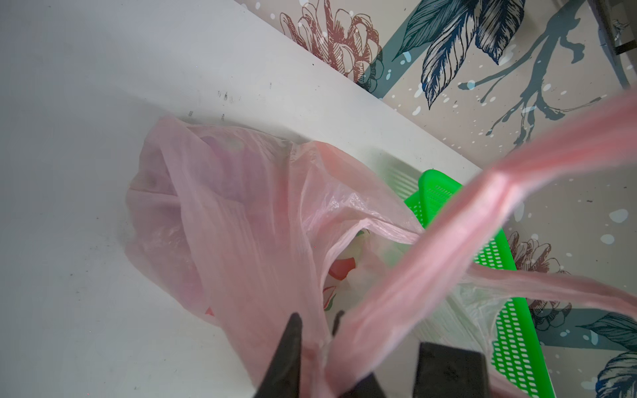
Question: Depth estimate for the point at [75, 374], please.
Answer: 17.1 centimetres

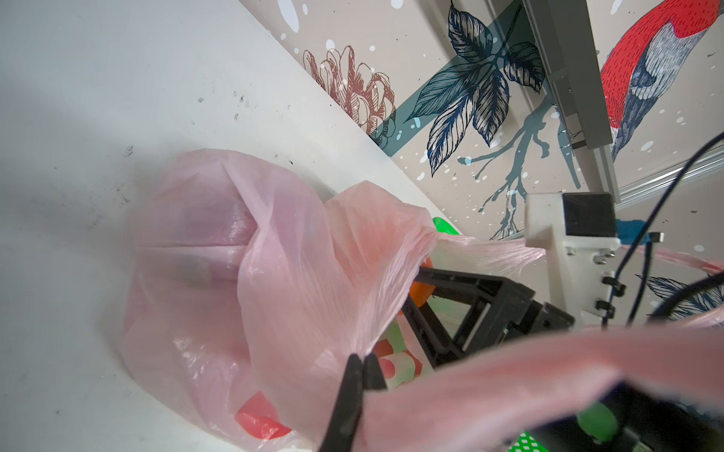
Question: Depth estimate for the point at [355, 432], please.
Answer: 6.2 centimetres

